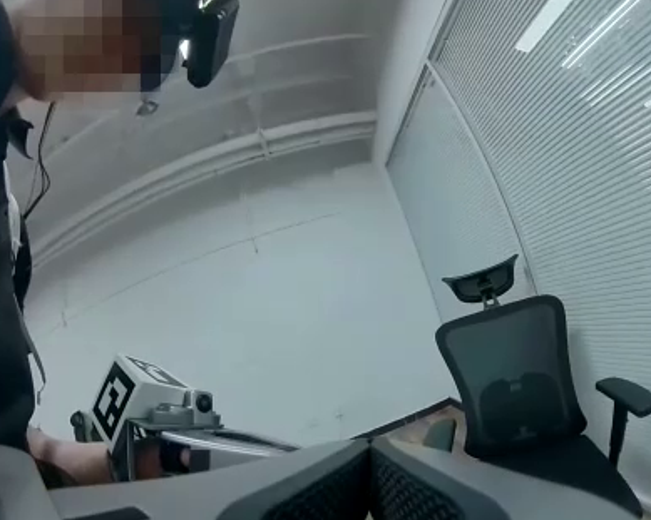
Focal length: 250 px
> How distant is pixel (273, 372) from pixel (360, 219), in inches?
64.4 inches
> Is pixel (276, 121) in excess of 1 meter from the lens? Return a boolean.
true
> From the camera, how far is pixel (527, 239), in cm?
93.3 centimeters
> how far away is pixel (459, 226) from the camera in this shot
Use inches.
58.1 inches
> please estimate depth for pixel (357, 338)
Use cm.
218.1 centimeters
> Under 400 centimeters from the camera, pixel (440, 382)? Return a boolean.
true
